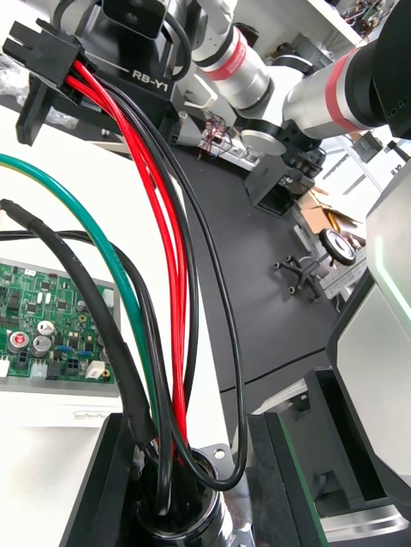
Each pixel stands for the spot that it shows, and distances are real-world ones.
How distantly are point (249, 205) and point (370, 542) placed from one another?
293.9 centimetres

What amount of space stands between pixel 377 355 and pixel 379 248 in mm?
89

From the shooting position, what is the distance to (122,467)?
7.8cm

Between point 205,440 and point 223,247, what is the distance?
6.365ft

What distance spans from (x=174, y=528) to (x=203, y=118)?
9.402ft

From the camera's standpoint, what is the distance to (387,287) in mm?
241

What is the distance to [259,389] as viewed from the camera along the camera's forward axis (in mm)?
1845

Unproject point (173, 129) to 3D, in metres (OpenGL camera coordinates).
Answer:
(-0.026, 0.128, -0.299)

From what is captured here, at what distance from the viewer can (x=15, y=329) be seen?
0.37m

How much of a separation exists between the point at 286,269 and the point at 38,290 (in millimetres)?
2547

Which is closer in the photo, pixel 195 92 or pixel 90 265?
pixel 90 265

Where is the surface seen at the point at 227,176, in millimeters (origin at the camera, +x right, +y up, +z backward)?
(237, 924, -3231)

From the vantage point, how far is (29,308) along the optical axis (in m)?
0.39

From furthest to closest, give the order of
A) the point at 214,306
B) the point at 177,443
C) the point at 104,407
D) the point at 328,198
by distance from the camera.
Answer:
the point at 328,198
the point at 214,306
the point at 104,407
the point at 177,443

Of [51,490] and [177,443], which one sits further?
[51,490]

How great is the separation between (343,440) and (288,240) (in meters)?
2.92

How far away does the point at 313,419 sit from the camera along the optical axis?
39.4 centimetres

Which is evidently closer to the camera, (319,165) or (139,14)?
(139,14)

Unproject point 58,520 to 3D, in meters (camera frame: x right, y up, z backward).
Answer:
(-0.172, -0.298, -0.398)

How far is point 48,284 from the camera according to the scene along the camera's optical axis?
1.388 feet

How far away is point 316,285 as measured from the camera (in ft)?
9.79

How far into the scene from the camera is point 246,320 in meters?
2.08

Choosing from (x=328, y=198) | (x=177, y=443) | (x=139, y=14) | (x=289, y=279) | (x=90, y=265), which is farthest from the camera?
(x=328, y=198)
